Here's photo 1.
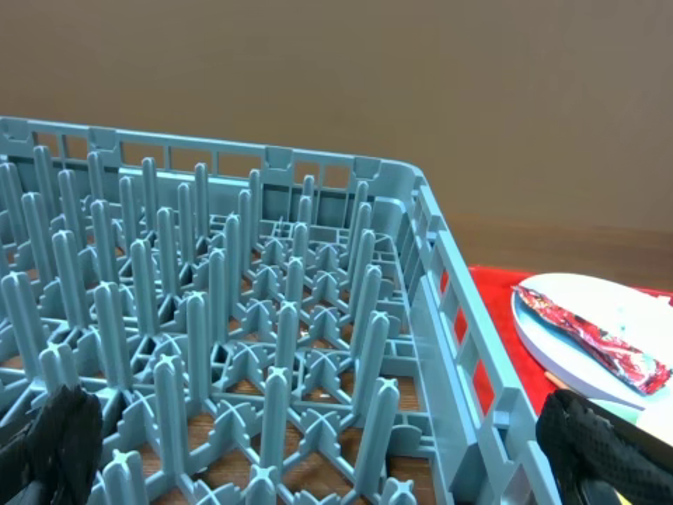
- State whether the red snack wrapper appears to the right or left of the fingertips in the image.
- right
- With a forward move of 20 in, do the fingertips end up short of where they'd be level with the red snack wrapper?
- no
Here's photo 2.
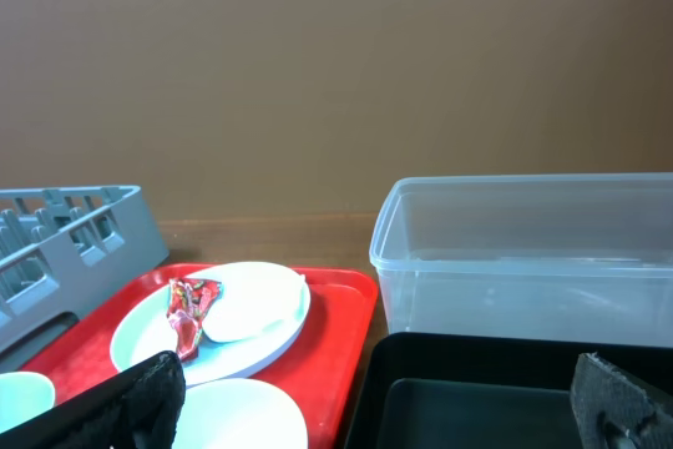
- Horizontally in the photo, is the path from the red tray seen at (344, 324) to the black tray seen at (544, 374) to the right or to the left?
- right
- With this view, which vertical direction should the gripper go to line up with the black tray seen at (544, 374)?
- down
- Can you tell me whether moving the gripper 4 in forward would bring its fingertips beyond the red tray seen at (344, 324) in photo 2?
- no
